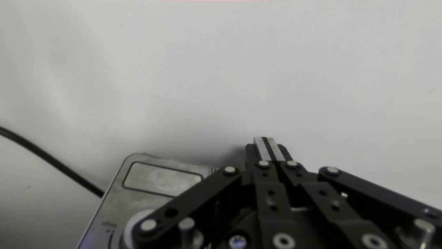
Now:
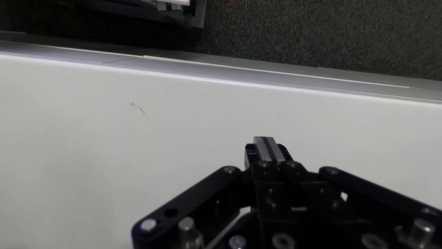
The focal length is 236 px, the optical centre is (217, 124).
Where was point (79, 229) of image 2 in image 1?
[71, 97]
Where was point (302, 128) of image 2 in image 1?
out of view
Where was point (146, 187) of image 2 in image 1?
[198, 29]
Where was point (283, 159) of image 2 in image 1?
on the gripper
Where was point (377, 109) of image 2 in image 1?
out of view
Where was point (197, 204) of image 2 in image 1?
on the gripper
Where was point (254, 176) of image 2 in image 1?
on the gripper
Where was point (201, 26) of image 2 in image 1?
out of view
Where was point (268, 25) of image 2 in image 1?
out of view
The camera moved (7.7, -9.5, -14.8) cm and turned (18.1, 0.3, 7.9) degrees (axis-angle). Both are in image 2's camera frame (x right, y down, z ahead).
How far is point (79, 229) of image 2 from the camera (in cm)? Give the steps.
Same point in image 1: (71, 97)
Lens distortion: small
Corrected for the turn = (71, 97) rotated by (-18.1, -0.3, -7.9) degrees = (68, 193)
Disparity in y = 193 - 229 = -36 px
Pixels from centre = 193 - 124 = 69 px
Depth = (focal length * move down - pixels from centre * move ahead) / disparity = (236 * (-9.5) - 69 * (-14.8)) / (-36) = (-2242 - (-1021.2)) / (-36) = -1220.8 / (-36) = 33.9 cm
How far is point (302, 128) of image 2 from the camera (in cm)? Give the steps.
Same point in image 1: out of view, so can't triangulate
Depth by eye: about 29.9 cm
